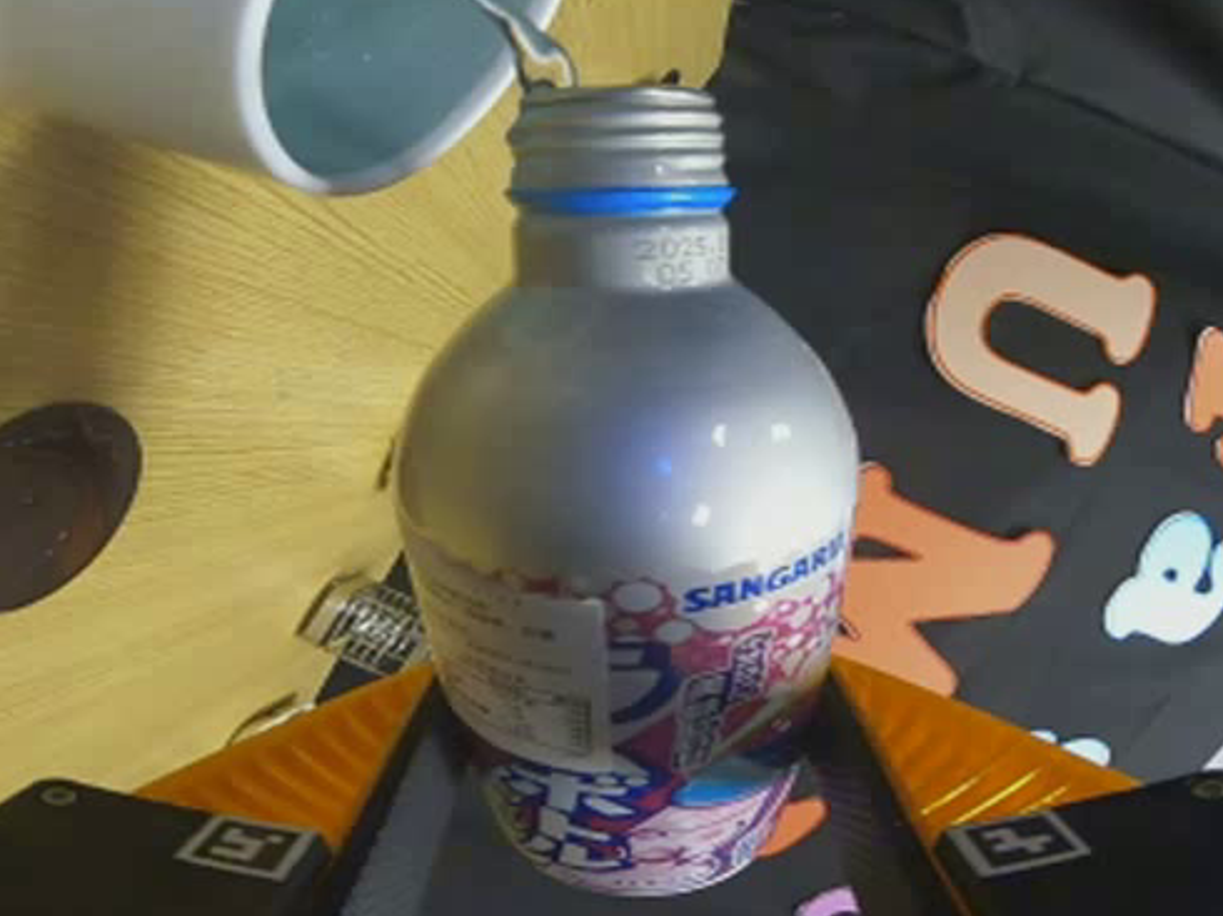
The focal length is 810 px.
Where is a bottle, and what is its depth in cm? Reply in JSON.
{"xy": [630, 438], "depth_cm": 9.3}
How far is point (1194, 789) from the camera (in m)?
0.066
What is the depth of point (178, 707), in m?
0.390
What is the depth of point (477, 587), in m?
0.101
